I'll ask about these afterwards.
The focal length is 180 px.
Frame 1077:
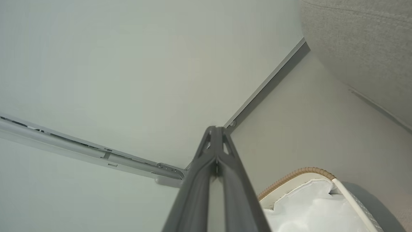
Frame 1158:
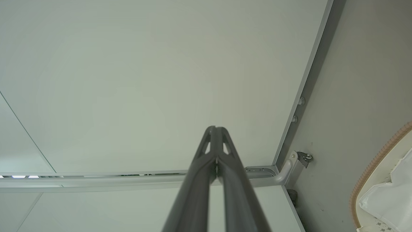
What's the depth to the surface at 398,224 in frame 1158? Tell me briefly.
Close to 305 millimetres.

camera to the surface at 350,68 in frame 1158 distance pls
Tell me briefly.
492 millimetres.

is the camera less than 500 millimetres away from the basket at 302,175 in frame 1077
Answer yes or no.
yes

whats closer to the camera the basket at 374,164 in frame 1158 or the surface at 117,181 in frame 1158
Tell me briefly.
The basket at 374,164 in frame 1158 is nearer the lens.

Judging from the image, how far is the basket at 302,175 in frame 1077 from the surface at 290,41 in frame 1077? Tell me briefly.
Estimated: 448 millimetres.

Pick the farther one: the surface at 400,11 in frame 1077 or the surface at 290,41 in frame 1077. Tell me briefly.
The farther one is the surface at 290,41 in frame 1077.

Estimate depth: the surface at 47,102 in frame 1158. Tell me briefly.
It's roughly 621 millimetres from the lens.

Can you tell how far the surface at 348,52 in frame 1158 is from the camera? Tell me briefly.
About 500 millimetres from the camera.

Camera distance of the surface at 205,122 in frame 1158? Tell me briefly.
The camera is 721 millimetres from the surface at 205,122 in frame 1158.

